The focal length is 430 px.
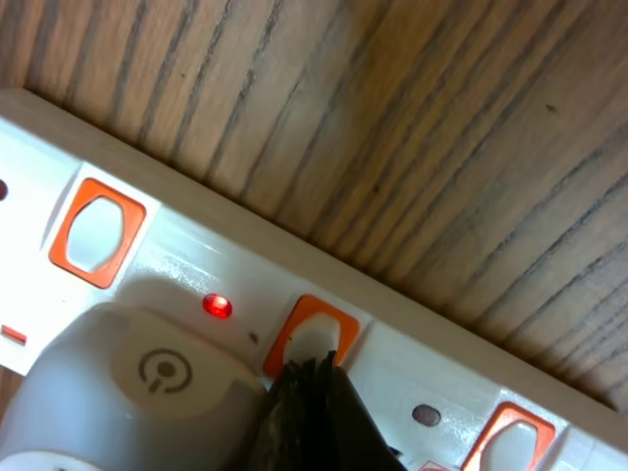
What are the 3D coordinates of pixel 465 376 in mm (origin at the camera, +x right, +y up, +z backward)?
(35, -33, -98)

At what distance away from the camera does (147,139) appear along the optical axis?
10.7 cm

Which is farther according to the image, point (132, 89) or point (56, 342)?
point (132, 89)

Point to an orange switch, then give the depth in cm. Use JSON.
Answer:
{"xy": [314, 331], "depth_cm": 9.6}

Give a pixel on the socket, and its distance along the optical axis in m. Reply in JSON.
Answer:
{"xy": [25, 170], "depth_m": 0.092}

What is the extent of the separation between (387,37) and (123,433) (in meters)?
0.089

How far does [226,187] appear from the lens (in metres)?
0.109

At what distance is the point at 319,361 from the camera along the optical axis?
0.317 feet

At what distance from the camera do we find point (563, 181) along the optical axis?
95mm

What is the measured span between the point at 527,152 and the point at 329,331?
6.0cm

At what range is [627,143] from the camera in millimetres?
90

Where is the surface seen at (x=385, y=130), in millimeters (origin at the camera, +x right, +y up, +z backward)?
(16, 24, -97)

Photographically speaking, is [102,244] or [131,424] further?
[102,244]

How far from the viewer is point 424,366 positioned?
97mm

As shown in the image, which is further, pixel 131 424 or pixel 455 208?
pixel 455 208

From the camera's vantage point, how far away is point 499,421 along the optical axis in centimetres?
9.9

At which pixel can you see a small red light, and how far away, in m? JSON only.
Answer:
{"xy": [217, 305], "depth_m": 0.096}

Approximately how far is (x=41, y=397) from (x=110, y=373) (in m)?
0.013

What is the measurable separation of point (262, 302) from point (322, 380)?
2.1 cm

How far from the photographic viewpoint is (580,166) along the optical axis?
0.306 ft

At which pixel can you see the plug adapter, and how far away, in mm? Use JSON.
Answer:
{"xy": [122, 391], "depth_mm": 69}
